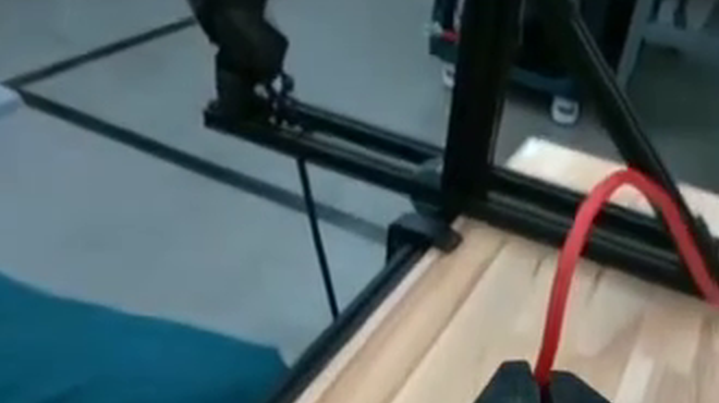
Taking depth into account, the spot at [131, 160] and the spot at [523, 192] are 1.710 m apart.
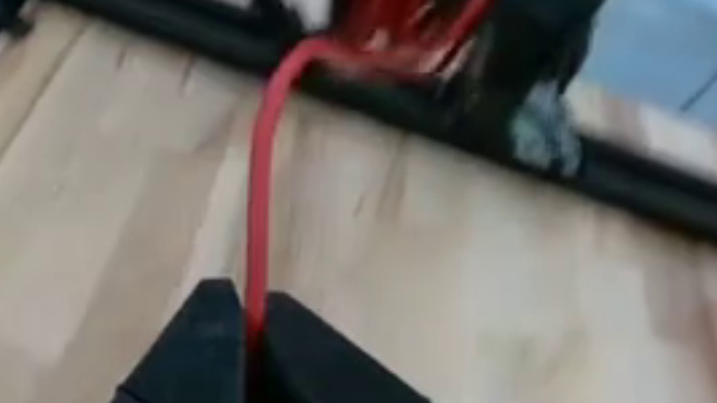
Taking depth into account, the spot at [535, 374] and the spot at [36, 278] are 0.304 m apart.
